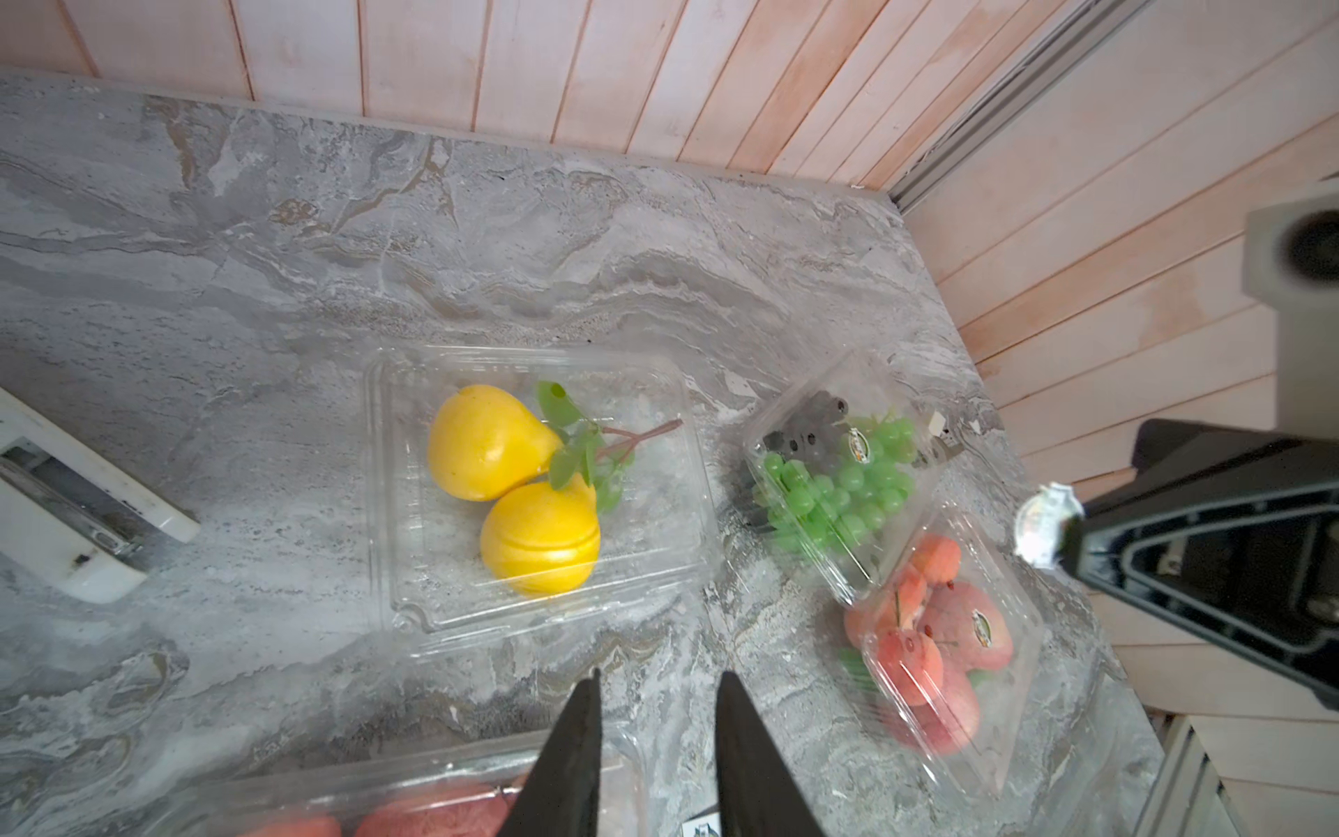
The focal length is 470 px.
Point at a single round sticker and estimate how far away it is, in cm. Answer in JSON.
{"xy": [1045, 524], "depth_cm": 14.4}
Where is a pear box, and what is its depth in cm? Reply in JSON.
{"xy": [540, 493], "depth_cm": 23.5}
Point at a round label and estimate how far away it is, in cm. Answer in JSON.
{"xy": [982, 628], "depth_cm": 32.6}
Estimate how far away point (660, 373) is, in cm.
36.5
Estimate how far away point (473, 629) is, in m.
0.249
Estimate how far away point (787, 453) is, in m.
0.321
